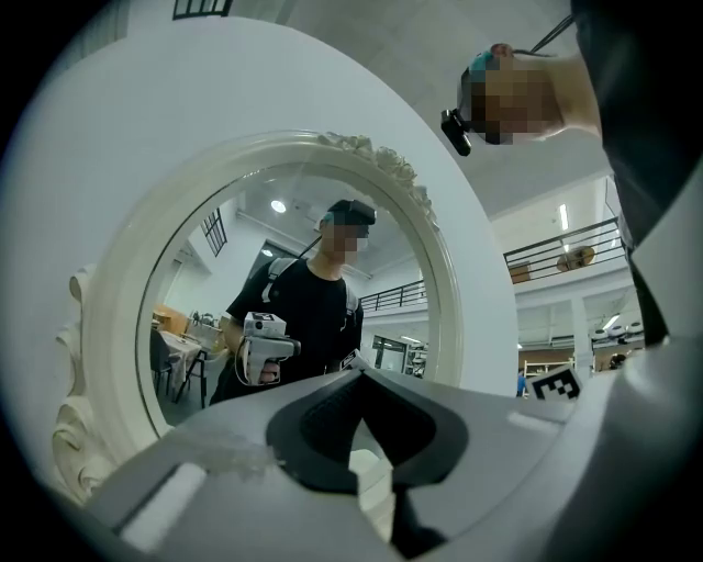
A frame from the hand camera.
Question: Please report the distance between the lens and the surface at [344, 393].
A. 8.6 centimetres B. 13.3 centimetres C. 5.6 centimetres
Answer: A

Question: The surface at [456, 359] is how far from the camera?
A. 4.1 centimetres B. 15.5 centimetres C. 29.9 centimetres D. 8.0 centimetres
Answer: C

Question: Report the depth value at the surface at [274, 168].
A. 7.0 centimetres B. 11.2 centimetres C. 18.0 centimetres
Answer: C

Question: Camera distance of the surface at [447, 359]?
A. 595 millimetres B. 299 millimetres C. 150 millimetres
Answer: B

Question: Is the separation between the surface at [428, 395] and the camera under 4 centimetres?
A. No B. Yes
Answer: A

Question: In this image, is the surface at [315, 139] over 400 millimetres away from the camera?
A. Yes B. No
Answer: B

